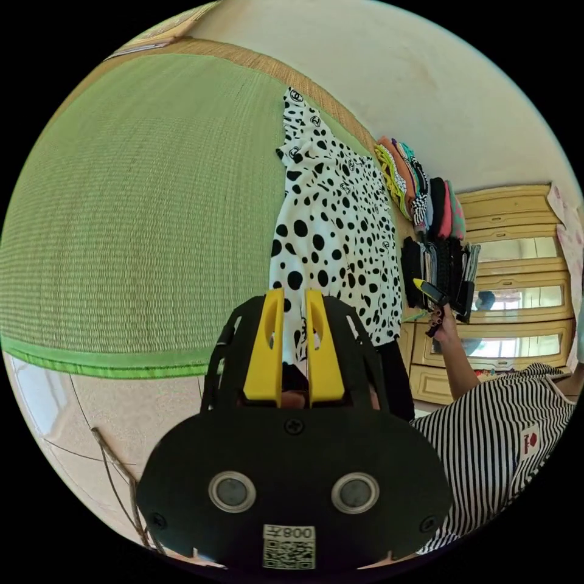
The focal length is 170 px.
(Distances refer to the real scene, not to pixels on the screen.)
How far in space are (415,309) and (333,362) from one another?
2.647 feet

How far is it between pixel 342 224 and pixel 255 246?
0.683 feet

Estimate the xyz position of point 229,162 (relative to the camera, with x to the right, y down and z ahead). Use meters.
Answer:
(-0.096, -0.199, 0.195)

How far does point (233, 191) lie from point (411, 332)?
145.2 centimetres

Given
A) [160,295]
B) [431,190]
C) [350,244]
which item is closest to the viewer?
[160,295]

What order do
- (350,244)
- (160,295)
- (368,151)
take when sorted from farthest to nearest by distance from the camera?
(368,151)
(350,244)
(160,295)

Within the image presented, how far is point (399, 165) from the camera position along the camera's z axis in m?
0.531

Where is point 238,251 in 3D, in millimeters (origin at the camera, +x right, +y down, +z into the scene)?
(-71, -58, 204)

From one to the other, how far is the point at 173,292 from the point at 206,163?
17.9cm

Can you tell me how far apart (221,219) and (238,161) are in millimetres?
109

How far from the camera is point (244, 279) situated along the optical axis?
0.206m

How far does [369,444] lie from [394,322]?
0.497 m

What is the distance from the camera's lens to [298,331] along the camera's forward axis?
23.3 centimetres

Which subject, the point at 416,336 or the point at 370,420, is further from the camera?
the point at 416,336

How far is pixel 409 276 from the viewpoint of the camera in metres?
0.592

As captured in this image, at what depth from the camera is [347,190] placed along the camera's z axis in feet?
1.153

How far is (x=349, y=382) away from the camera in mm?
65

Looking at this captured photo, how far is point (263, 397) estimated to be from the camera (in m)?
0.061

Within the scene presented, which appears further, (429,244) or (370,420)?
(429,244)

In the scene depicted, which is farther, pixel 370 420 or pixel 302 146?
pixel 302 146

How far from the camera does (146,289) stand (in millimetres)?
136

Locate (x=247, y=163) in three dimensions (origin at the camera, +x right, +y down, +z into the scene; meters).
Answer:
(-0.073, -0.206, 0.212)

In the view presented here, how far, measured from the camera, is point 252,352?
0.077 metres
